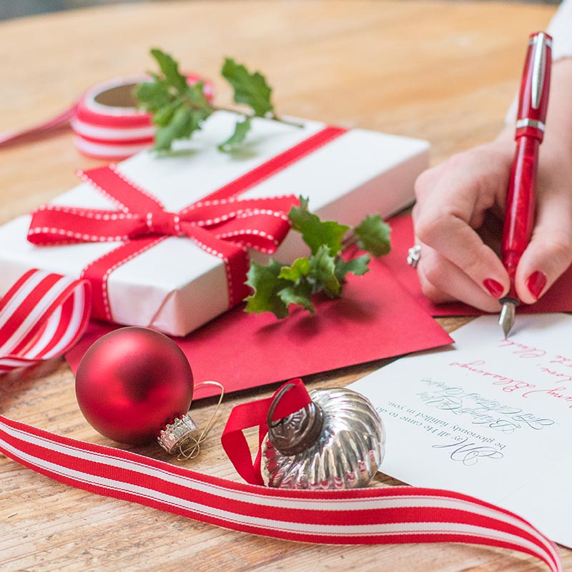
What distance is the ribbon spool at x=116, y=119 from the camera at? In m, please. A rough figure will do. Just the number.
0.80
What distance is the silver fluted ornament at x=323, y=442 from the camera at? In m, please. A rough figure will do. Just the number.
0.51
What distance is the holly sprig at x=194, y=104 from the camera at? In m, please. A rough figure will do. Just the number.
0.76
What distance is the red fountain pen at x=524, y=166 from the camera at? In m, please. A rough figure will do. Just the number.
0.65
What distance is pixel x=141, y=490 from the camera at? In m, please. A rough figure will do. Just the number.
0.52
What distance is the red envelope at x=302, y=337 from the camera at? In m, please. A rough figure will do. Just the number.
0.61
